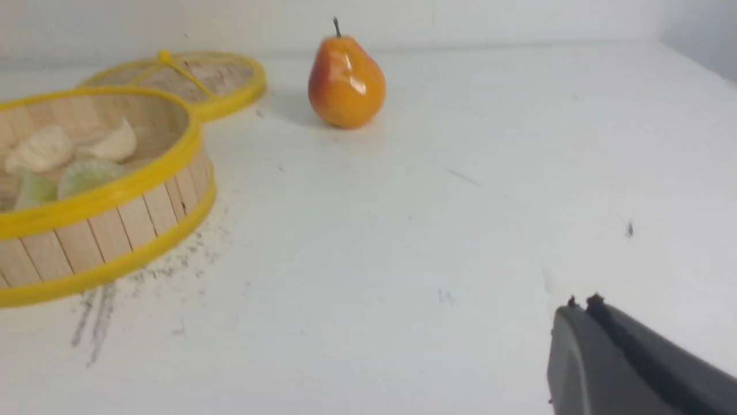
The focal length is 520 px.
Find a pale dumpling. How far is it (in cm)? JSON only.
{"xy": [42, 153], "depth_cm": 42.0}
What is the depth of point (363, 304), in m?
0.325
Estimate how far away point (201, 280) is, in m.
0.351
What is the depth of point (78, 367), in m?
0.294
